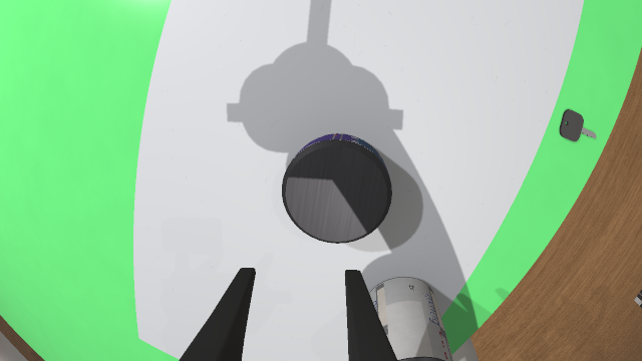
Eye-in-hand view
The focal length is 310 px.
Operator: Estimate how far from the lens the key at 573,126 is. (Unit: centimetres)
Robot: around 21.4 cm
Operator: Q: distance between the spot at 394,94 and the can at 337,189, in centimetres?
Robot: around 8.8 cm
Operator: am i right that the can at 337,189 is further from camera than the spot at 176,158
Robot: nope
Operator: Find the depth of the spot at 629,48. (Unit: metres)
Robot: around 0.179 m
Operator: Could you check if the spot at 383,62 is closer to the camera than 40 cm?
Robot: yep
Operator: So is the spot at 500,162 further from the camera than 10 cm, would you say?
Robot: yep
